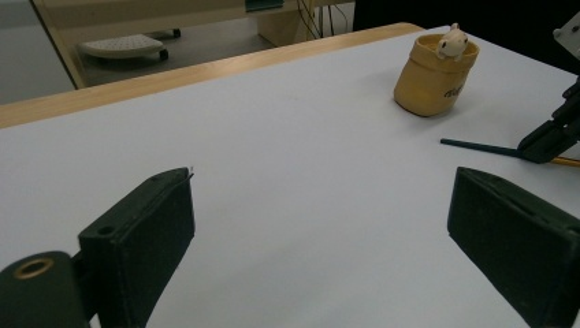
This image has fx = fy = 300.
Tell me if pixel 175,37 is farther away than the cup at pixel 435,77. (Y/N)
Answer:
Y
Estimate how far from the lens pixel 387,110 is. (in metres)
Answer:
roughly 0.374 metres
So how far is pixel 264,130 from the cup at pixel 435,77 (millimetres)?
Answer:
roughly 202 millimetres
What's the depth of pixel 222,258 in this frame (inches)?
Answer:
roughly 8.6 inches
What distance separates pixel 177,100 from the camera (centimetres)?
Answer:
roughly 36.9 centimetres
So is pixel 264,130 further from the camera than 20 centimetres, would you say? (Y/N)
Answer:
Y
